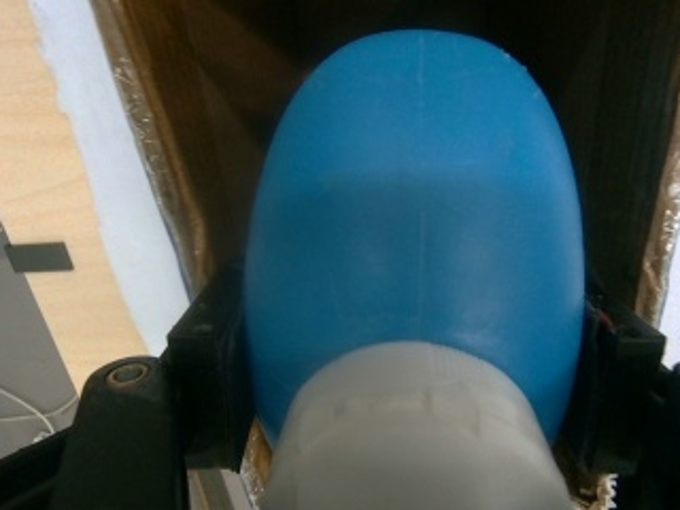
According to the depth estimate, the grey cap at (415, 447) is 0.05m from the camera.
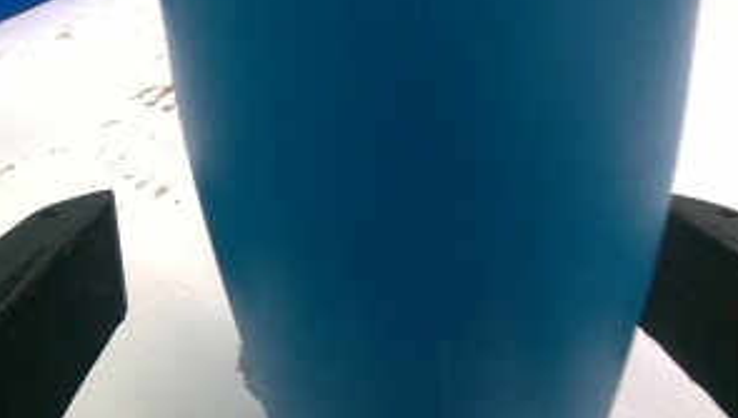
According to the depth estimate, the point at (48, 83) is 0.27m from the camera.
